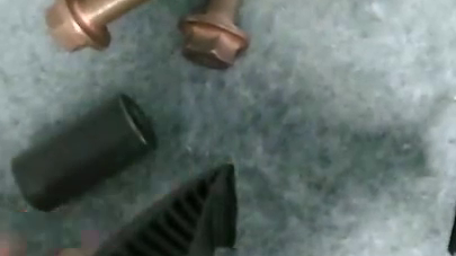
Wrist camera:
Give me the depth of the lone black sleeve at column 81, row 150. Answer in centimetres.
13.3 cm

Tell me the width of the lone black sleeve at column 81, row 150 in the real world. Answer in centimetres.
1.8 cm

